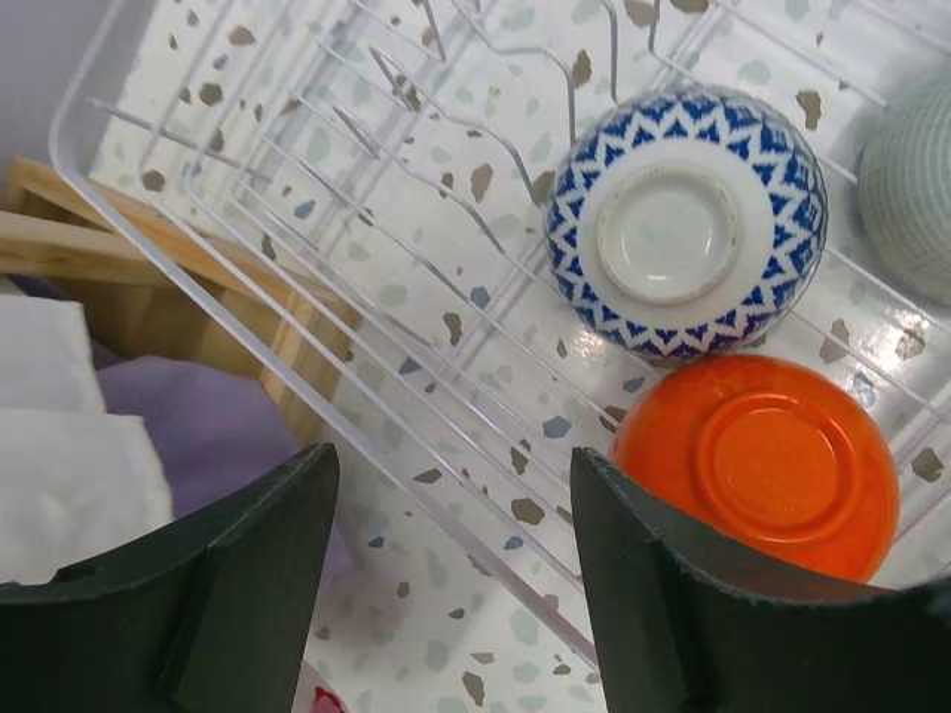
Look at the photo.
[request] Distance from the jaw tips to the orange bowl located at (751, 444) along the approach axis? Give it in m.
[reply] 0.029
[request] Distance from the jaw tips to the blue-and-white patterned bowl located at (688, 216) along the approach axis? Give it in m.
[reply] 0.090
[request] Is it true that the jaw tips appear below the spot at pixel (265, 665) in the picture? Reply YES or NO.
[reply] NO.
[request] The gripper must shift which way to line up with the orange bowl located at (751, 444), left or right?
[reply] right
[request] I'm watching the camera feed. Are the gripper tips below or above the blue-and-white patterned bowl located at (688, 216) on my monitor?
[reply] Below.
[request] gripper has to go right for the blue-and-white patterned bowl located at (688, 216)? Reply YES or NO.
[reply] YES.
